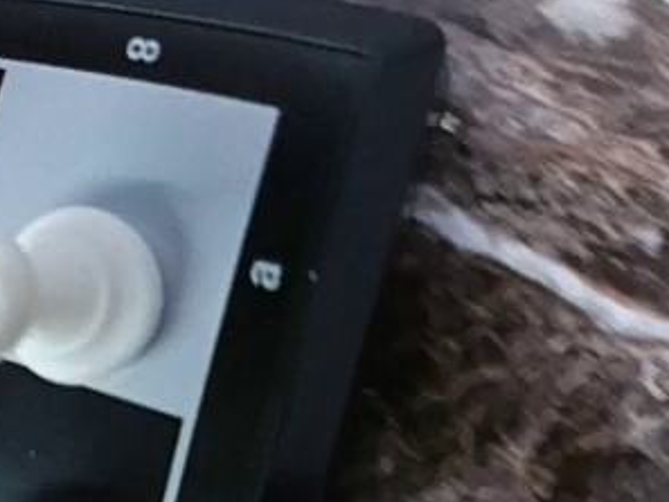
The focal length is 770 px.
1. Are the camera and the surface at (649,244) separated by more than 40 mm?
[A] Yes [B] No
A
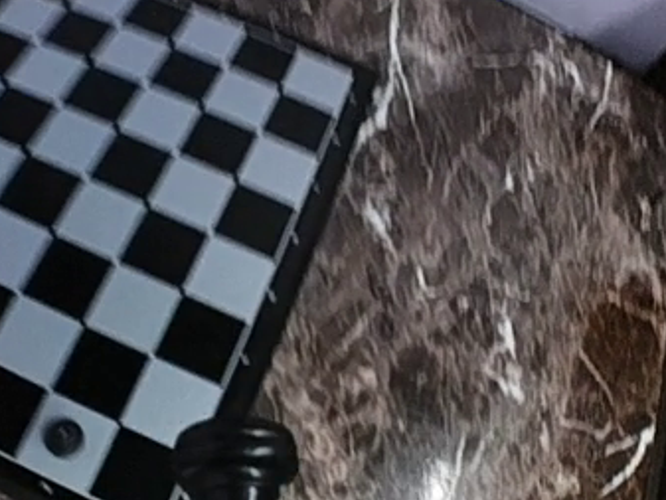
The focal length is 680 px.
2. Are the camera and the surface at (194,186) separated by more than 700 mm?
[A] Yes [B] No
B
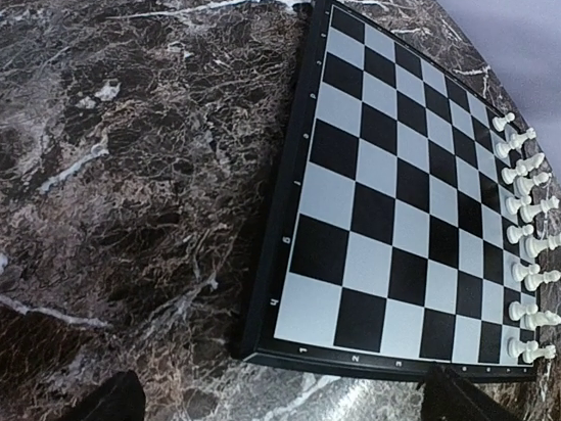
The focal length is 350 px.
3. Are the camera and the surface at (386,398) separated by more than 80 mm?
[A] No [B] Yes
B
